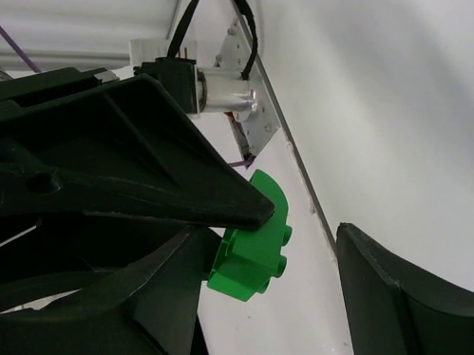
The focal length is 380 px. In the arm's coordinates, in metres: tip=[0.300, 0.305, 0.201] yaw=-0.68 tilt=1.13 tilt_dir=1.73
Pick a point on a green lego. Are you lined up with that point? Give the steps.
Green lego: pixel (250, 258)
Going straight down, the gripper lands at: (270, 229)
Offset right in the image ≈ 0.005 m (measured in the arm's xy plane; from this camera angle, the point appears left of the landing spot)
Offset up in the image ≈ -0.008 m
Image right, in the arm's axes = (cos(yaw), sin(yaw)) = (cos(-0.68), sin(-0.68)) = (0.778, -0.629)
Image up, in the arm's axes = (-sin(yaw), cos(yaw)) = (0.629, 0.778)
Move = offset right * image right + offset up * image up = 0.005 * (0.778, -0.629) + (-0.008) * (0.629, 0.778) = (-0.001, -0.009) m
Goal = tip + move = (0.300, 0.305) + (-0.001, -0.009) = (0.299, 0.296) m
Length of the move = sqrt((-0.001)^2 + (-0.009)^2) = 0.009 m
Lined up (within 0.02 m)? 0.009 < 0.02, so yes
